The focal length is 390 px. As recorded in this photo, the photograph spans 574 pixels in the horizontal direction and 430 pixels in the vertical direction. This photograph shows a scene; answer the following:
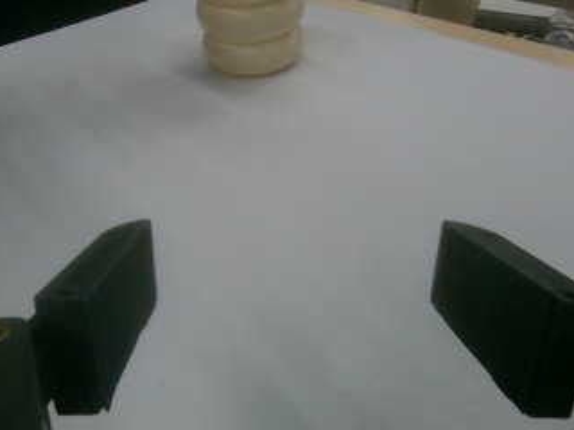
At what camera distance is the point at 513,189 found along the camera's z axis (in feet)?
0.862

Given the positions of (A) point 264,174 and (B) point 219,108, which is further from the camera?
(B) point 219,108

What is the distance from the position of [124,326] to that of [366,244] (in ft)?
0.566

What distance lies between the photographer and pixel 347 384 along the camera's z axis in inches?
6.91

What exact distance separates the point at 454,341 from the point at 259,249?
11.1cm

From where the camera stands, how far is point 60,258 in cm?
22.4

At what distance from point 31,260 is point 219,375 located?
5.52 inches

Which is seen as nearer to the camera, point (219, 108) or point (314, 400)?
point (314, 400)

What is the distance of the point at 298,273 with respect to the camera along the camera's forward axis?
217 mm

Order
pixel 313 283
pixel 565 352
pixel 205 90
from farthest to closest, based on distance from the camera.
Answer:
pixel 205 90, pixel 313 283, pixel 565 352

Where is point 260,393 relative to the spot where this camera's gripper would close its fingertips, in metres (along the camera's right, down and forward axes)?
(-0.012, 0.071, 0.060)

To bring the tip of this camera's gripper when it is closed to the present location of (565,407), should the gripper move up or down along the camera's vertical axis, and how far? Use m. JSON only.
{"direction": "down", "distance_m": 0.027}

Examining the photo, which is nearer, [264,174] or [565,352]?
[565,352]

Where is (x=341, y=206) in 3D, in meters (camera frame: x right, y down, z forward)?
(0.034, -0.005, 0.253)

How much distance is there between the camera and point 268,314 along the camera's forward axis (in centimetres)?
20.0

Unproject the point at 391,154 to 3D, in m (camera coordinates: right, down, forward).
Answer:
(0.075, -0.043, 0.289)

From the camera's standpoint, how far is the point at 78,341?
0.212ft

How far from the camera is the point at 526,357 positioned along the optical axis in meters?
0.077

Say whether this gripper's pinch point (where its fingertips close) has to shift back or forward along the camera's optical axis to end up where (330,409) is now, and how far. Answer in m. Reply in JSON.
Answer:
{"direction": "forward", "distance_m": 0.056}

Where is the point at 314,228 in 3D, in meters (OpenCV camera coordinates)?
(0.016, 0.008, 0.241)

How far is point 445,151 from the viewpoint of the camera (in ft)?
0.955

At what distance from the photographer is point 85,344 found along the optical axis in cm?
6.5

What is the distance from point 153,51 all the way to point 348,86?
0.750 ft

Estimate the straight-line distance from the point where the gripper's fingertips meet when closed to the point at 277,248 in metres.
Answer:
0.118

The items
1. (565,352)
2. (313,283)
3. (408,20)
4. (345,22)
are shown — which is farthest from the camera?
(408,20)

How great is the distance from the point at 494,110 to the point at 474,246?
286 mm

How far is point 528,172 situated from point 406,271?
0.415 feet
